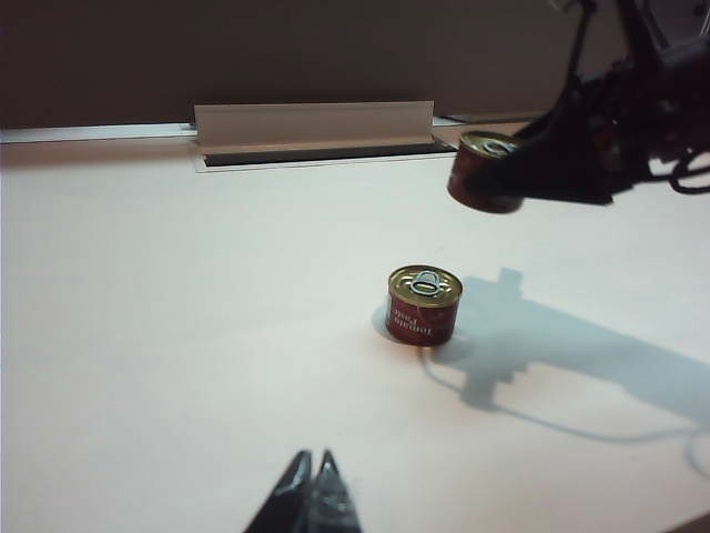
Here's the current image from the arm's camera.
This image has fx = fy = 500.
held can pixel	(466, 178)
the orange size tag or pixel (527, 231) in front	No orange size tag in view.
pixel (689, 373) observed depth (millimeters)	356
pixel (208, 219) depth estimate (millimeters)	521
